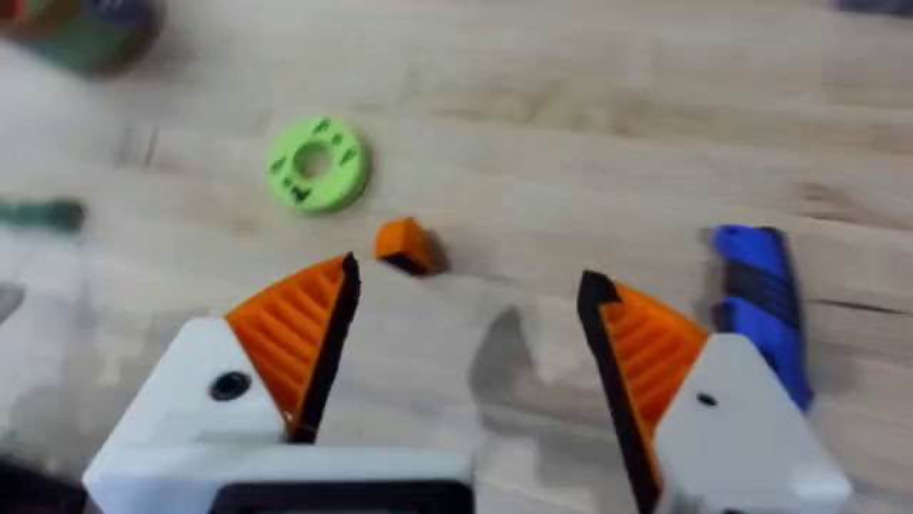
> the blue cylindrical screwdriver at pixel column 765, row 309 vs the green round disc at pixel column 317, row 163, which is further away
The green round disc
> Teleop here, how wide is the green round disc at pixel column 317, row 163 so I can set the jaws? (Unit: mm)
92 millimeters
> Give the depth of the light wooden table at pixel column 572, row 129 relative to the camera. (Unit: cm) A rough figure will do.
43 centimeters
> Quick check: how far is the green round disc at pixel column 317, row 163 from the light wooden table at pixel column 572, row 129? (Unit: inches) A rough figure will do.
9 inches
